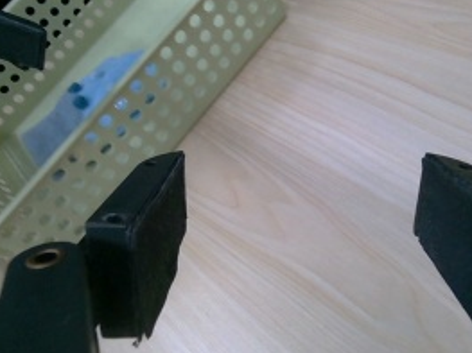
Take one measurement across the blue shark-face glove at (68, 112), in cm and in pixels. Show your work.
Real size ≈ 12.3 cm
Edges: (29, 152), (128, 53)
Size in the image = sqrt((128 - 29)^2 + (152 - 53)^2) = 140 px
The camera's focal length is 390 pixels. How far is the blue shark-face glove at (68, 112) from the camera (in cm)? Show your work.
Depth = focal length * real size / size in the image = 390 * 12.3 / 140 = 34.3 cm
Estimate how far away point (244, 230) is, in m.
0.260
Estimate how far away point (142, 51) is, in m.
0.368
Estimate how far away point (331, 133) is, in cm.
26.8
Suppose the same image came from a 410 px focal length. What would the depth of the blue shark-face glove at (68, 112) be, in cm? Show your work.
Depth = focal length * real size / size in the image = 410 * 12.3 / 140 = 36.0 cm
